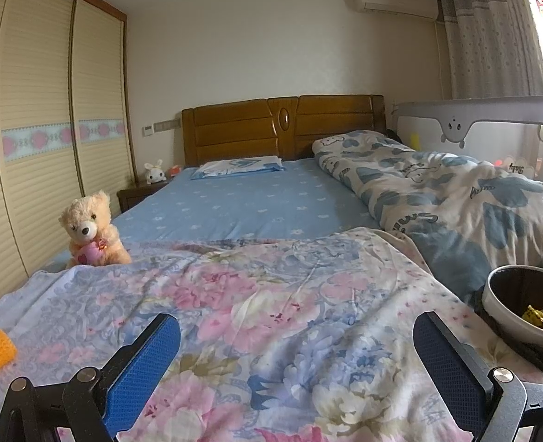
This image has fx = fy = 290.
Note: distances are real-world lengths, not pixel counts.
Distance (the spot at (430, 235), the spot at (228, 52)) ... 241 centimetres.
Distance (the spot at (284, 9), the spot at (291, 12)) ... 7 centimetres.
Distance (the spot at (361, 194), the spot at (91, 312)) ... 99 centimetres.
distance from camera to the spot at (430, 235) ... 49 centimetres.
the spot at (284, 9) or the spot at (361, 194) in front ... The spot at (361, 194).
